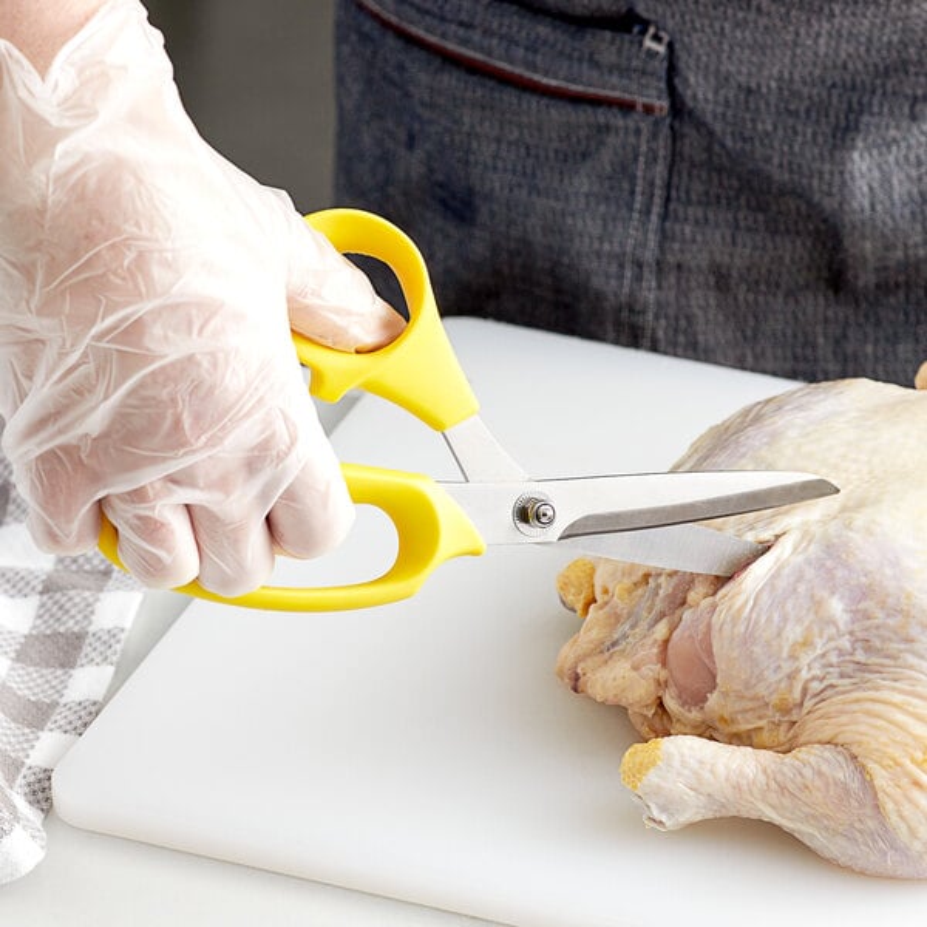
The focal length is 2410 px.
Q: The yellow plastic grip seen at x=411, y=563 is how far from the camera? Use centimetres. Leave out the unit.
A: 70.7
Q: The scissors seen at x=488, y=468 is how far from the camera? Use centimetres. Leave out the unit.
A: 73.2
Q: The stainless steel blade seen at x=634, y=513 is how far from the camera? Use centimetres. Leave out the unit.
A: 73.3
